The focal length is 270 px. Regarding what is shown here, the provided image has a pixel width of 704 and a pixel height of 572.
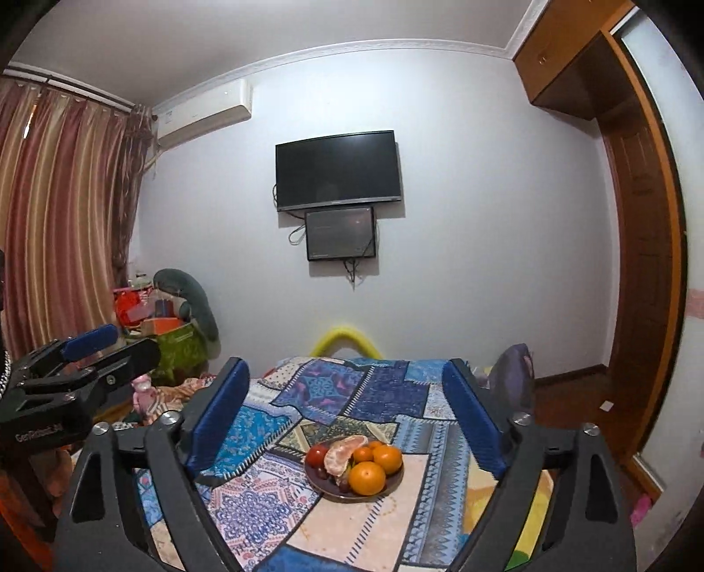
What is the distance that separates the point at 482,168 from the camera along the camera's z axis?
139.3 centimetres

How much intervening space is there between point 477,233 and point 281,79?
1702 millimetres

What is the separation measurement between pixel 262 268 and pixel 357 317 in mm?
668

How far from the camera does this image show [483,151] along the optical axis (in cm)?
137.4

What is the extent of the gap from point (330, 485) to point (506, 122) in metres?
2.057

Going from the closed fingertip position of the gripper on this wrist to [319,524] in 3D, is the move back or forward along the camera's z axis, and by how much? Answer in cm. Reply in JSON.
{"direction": "forward", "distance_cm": 19.2}

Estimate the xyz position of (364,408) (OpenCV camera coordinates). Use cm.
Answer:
(5.7, 32.3, 70.0)

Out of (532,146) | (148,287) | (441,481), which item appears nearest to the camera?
(441,481)

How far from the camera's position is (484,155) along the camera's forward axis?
4.522ft

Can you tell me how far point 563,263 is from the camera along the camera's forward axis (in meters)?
1.381

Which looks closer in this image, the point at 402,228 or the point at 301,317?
the point at 402,228

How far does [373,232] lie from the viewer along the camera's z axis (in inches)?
58.15

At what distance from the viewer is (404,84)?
137.8 cm

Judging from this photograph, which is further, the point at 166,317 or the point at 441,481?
the point at 166,317

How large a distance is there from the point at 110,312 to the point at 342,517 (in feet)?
6.133

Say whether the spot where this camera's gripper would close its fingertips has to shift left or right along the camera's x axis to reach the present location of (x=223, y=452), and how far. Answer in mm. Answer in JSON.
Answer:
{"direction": "left", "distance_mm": 264}

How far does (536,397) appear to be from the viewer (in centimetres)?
143.2

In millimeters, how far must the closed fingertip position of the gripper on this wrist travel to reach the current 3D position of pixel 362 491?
386

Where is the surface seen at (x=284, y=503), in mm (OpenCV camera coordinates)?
(-105, 375, 367)

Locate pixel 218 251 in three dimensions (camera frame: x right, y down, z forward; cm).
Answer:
(-85.6, -27.3, 170.6)

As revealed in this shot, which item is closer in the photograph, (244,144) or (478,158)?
(478,158)

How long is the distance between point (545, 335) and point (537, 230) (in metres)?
0.703

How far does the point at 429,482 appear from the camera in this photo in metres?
0.401

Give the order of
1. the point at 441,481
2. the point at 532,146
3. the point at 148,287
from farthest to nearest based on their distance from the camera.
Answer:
1. the point at 148,287
2. the point at 532,146
3. the point at 441,481

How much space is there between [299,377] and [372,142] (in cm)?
131.4

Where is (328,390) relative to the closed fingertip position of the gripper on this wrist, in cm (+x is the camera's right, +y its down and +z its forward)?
(-4.6, 25.9, 65.1)

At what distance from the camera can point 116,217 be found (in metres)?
1.466
